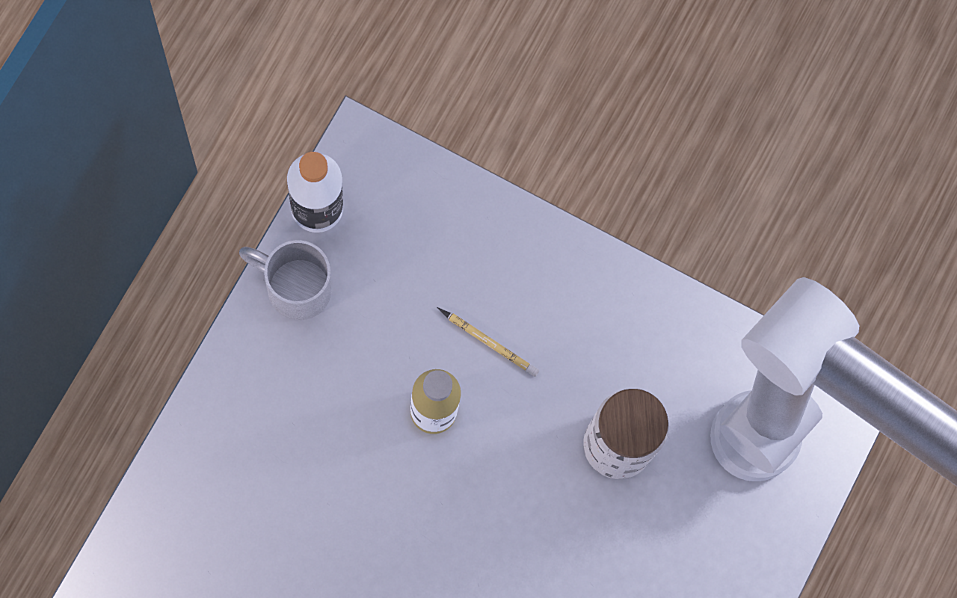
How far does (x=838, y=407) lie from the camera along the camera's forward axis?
226.5 centimetres

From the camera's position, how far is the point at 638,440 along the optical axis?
2.10 meters

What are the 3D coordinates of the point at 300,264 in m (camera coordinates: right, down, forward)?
(-0.199, -0.039, 2.267)

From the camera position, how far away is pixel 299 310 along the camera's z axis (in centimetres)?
221.1

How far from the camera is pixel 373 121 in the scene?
91.16 inches

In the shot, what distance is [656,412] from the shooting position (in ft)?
6.91

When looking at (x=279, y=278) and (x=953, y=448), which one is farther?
(x=279, y=278)

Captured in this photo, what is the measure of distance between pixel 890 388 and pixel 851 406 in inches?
1.53

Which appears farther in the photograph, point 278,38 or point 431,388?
point 278,38

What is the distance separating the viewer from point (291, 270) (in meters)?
2.27

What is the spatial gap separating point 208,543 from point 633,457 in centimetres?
47.2

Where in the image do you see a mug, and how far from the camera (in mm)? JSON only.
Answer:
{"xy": [294, 277], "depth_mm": 2263}

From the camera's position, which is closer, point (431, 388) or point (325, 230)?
point (431, 388)

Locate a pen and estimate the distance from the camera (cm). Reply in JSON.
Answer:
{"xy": [490, 342], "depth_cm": 225.2}

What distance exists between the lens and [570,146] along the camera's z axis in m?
3.11

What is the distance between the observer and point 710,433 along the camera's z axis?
224.5cm

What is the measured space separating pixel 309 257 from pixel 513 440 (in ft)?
0.99

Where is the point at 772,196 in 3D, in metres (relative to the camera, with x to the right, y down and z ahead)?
(0.450, -0.156, 3.109)

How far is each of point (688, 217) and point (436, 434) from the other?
3.198 ft
